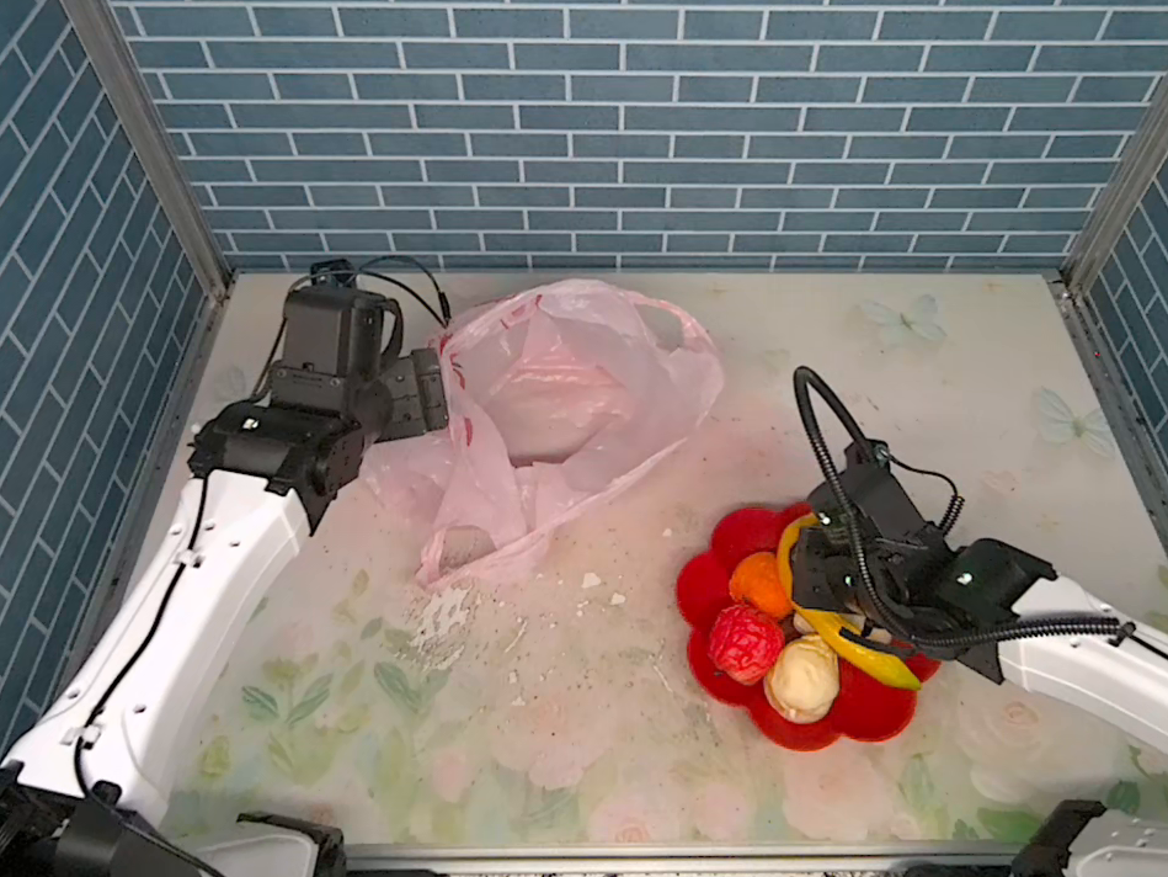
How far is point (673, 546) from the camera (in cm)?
97.7
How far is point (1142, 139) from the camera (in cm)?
110.2
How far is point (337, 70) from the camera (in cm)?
103.2
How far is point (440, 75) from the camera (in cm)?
103.6
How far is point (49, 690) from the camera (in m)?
0.914
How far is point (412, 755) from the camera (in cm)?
84.1
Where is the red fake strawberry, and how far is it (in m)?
(744, 639), 0.833 m
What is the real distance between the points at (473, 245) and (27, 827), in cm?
89.4
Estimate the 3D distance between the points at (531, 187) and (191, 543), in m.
0.758
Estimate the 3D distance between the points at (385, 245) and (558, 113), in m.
0.332
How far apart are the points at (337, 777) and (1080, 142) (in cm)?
108.9
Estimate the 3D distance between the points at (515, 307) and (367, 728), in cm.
42.6
